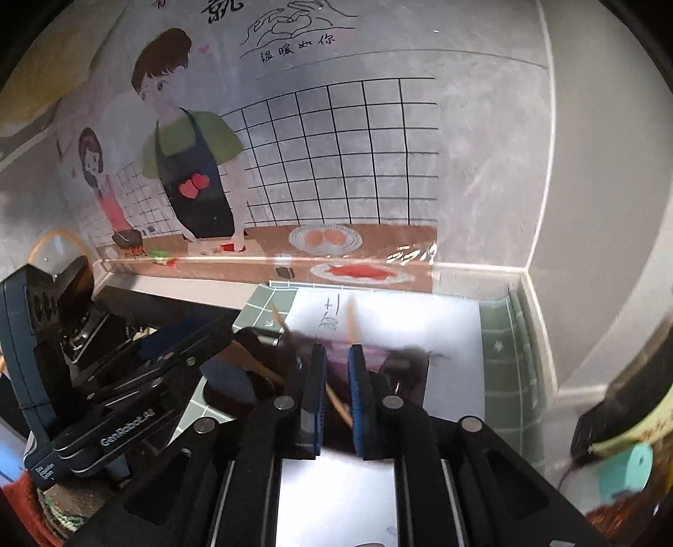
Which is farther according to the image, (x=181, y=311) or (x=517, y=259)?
(x=181, y=311)

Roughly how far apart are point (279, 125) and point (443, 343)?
0.36 meters

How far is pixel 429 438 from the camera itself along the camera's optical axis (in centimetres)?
6.1

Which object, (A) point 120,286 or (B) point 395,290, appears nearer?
(B) point 395,290

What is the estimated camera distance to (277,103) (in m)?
0.26

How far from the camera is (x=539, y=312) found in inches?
10.13

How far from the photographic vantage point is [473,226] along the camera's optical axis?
30.3 cm

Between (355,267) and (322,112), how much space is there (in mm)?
231

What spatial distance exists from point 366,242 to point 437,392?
0.749 feet

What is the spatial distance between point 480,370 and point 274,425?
300mm

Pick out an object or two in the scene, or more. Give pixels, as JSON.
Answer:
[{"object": "slanting chopstick", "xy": [338, 403]}]

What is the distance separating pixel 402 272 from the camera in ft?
1.23

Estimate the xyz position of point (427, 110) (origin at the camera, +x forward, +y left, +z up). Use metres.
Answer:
(0.225, -0.101, 0.194)

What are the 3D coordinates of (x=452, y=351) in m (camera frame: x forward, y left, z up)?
(0.311, -0.155, -0.086)

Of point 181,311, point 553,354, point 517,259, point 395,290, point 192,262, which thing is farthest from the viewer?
point 192,262

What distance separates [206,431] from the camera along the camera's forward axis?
0.06m

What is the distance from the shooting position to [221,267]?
0.50 meters

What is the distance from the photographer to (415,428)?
6.5cm
